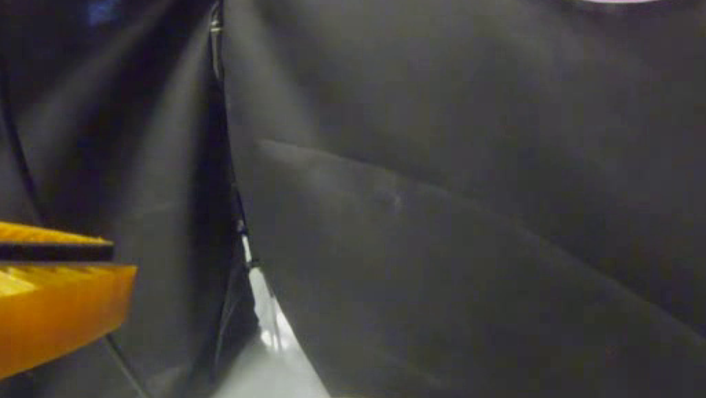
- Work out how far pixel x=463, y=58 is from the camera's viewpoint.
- 0.451 m
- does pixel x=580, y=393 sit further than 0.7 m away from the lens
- no
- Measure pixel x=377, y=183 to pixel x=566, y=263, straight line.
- 0.263 m
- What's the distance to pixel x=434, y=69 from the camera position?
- 0.476 m
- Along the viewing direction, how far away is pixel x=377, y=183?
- 0.575 m
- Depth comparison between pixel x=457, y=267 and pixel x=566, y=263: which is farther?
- pixel x=457, y=267
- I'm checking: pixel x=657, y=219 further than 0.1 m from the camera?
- yes
